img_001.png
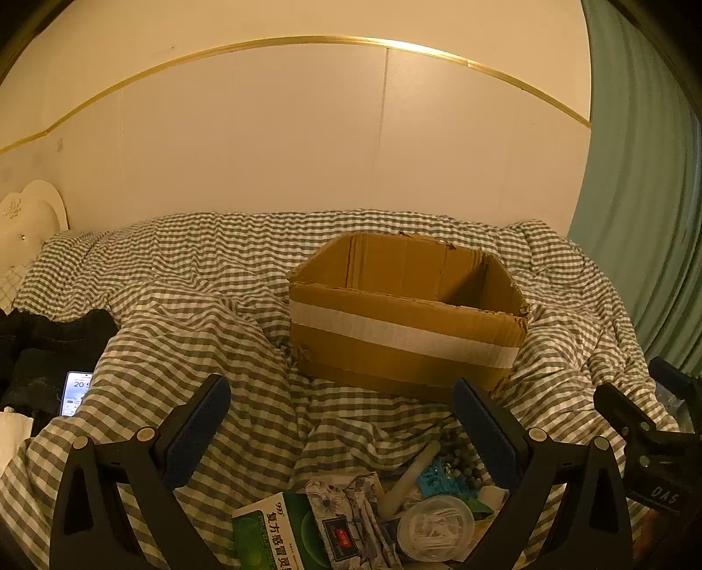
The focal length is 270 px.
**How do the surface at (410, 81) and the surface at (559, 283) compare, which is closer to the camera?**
surface at (410, 81)

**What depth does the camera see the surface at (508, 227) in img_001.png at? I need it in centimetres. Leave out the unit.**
64.4

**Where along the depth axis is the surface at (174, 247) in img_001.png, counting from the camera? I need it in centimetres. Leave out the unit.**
58.5

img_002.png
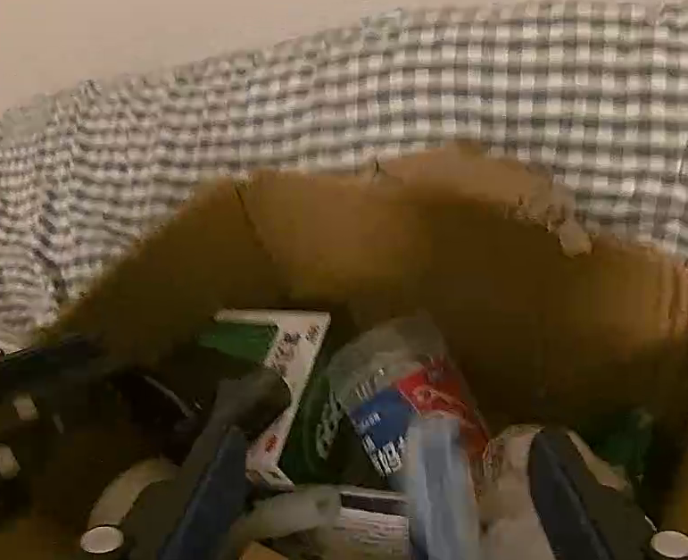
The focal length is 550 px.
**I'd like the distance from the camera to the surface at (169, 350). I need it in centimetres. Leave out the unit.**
27.4

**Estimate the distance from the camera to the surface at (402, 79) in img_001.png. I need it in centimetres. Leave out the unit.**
48.5

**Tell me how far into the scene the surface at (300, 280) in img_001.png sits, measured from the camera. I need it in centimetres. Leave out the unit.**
32.0

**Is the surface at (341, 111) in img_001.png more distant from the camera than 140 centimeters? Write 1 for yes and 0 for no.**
0

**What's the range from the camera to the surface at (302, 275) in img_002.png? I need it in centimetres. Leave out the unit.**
29.6

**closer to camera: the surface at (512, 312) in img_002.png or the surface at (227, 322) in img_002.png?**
surface at (512, 312) in img_002.png

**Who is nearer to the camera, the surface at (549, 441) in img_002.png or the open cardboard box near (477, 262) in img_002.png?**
surface at (549, 441) in img_002.png

